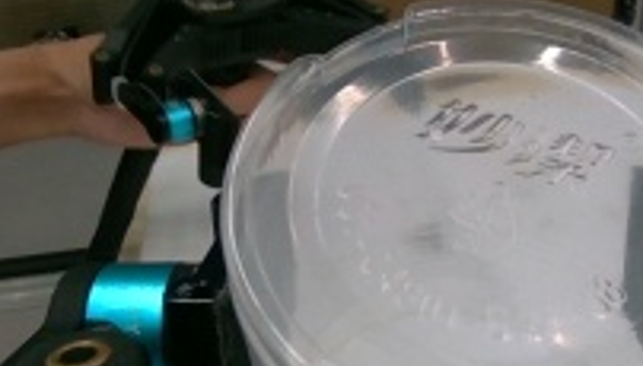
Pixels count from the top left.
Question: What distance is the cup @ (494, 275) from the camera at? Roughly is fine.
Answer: About 8 cm

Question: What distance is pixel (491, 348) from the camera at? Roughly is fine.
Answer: About 7 cm

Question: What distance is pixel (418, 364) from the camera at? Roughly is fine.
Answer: About 7 cm

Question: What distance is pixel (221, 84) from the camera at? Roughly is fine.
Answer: About 33 cm

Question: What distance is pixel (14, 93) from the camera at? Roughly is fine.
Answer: About 39 cm

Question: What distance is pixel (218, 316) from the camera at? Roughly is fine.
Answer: About 8 cm

